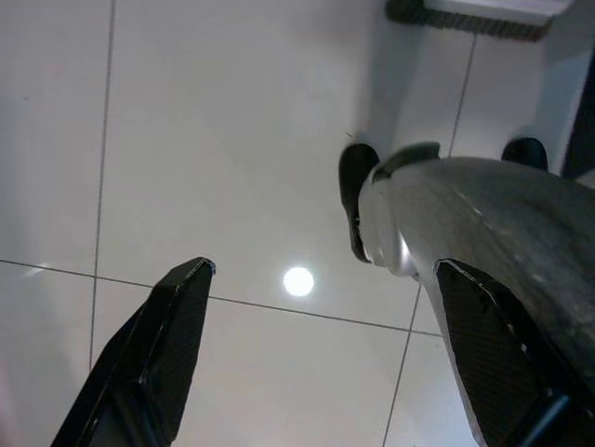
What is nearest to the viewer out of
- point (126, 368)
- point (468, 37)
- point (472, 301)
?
point (126, 368)

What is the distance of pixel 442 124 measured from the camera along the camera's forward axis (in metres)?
0.56

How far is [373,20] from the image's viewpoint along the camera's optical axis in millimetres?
533

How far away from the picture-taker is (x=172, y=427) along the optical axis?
0.08m

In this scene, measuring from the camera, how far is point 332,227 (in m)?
0.60

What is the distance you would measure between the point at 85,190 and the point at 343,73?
1.456 feet

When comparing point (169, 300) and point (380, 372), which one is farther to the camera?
point (380, 372)

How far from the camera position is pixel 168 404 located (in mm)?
77

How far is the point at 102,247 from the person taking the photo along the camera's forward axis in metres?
0.62

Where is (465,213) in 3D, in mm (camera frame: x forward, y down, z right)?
(148, -3, 65)

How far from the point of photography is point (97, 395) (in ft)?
0.21

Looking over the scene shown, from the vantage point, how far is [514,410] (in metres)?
0.07

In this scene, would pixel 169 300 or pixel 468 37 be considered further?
pixel 468 37

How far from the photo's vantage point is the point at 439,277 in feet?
0.37

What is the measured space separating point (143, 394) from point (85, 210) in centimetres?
63.3

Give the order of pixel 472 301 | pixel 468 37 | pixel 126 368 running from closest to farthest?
pixel 126 368, pixel 472 301, pixel 468 37

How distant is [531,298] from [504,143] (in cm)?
52.5

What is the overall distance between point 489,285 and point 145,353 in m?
0.08

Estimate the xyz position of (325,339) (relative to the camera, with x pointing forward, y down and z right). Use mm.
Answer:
(629, 195, 43)

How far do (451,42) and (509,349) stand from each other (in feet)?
1.84

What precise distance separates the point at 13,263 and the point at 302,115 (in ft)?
1.78

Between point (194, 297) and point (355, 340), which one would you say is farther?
point (355, 340)

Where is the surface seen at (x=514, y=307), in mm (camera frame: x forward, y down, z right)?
(81, 18, 46)
